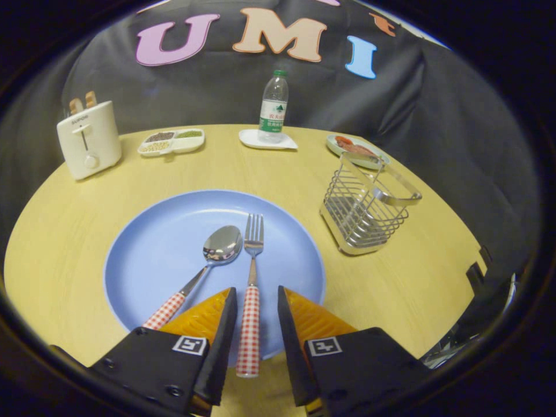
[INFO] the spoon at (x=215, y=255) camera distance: 0.174 meters.
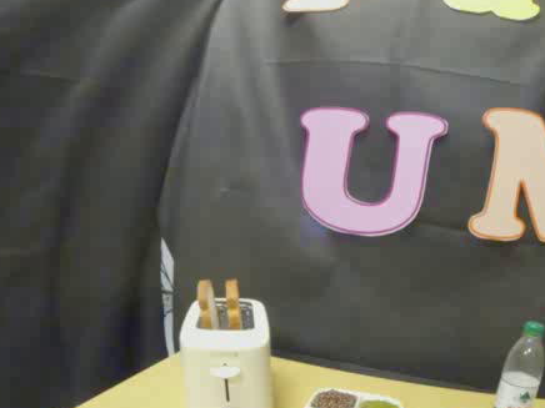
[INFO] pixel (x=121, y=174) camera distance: 0.933 meters.
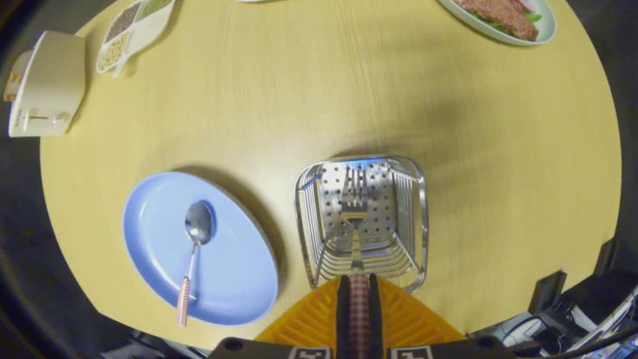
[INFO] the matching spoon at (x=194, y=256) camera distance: 0.270 meters.
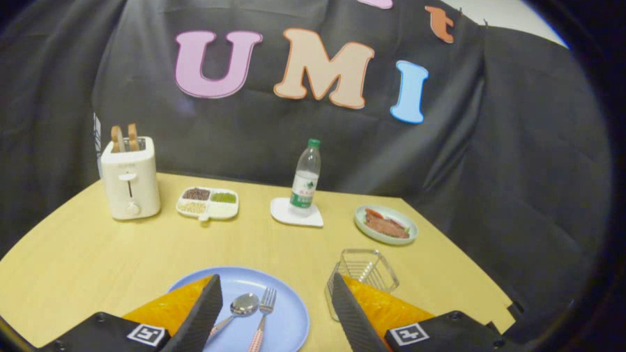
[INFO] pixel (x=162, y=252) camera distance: 0.335 meters.
